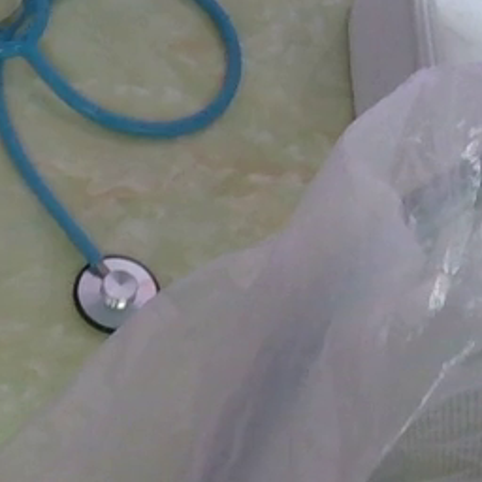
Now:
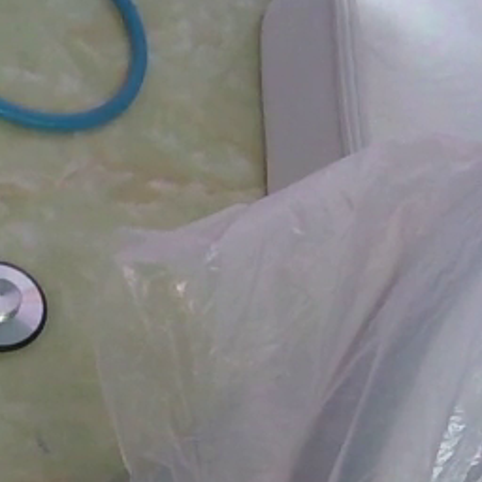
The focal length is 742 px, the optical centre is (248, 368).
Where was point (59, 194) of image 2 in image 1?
[167, 193]
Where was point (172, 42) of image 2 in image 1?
[264, 45]
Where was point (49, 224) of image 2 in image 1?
[160, 221]
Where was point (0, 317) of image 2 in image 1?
[121, 304]
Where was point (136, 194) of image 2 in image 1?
[236, 188]
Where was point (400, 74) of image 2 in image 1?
[480, 50]
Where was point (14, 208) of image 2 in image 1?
[128, 208]
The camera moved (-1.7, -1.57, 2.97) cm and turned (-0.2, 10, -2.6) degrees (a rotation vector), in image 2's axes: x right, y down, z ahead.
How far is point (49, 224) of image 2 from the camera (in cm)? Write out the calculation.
In image 1: (160, 221)
Lens distortion: small
Without the rotation = (160, 221) rotated by (0.2, -10, 2.6) degrees = (32, 206)
Shift in y = 206 - 224 = -18 px
Pixels from centre = 206 - 368 = -162 px
Depth = (focal length · move down - pixels from centre · move ahead) / shift = (742 · (-1.57) - (-162) · 2.97) / (-18) = (-1164.94 - (-481.14)) / (-18) = -683.8 / (-18) = 38.0 cm
